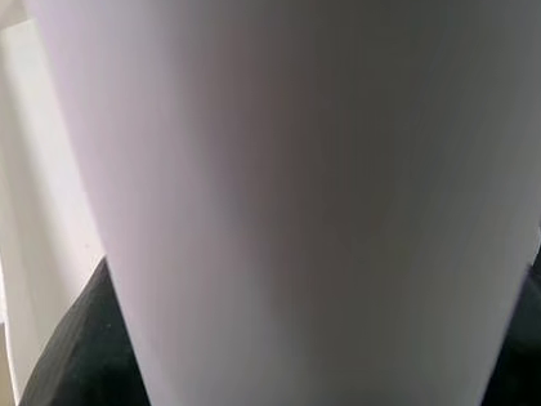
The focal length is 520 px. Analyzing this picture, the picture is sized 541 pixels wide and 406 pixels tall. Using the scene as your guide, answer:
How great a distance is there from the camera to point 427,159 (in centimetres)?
5.3

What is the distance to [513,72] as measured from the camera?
52 mm

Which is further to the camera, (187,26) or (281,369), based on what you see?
(281,369)

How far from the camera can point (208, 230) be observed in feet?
0.185

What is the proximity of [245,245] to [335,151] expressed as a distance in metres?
0.015

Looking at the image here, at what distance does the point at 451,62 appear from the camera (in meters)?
0.048

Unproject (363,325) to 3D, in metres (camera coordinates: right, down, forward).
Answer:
(0.011, 0.014, 0.063)

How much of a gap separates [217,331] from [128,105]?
2.9cm

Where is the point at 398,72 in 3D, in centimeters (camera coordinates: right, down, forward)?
(1.2, -1.2, 4.8)

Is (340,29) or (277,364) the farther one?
(277,364)

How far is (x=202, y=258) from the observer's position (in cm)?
5.8

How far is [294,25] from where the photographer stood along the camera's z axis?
0.146 ft

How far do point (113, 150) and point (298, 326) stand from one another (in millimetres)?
30

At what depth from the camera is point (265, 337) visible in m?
0.064

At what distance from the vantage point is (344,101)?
1.90 inches

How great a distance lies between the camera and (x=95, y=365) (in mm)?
61

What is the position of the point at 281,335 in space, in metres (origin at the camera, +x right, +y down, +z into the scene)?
(0.001, 0.016, 0.064)

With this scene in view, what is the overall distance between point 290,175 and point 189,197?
0.035ft

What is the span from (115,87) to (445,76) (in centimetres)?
3.1
